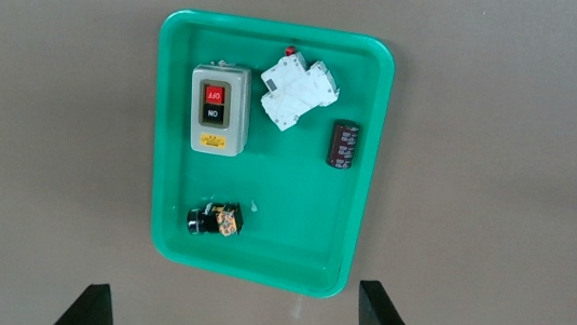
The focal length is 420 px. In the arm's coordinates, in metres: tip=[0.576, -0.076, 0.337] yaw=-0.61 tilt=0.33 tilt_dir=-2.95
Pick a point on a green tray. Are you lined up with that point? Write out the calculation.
Green tray: pixel (296, 245)
Where the gripper would land: (320, 99)
Offset right in the picture ≈ -0.032 m
Offset up in the picture ≈ -0.206 m
Picture right, in the arm's axes = (cos(yaw), sin(yaw)) = (cos(-0.61), sin(-0.61)) = (0.820, -0.573)
Picture up, in the arm's axes = (-sin(yaw), cos(yaw)) = (0.573, 0.820)
Move = offset right × picture right + offset up × picture up = -0.032 × (0.820, -0.573) + (-0.206) × (0.573, 0.820) = (-0.144, -0.151) m
New position = tip + move = (0.576, -0.076) + (-0.144, -0.151) = (0.432, -0.227) m
Length of the move = √((-0.144)² + (-0.151)²) = 0.209 m
Lined up (within 0.02 m)? 0.209 ≥ 0.02, so no
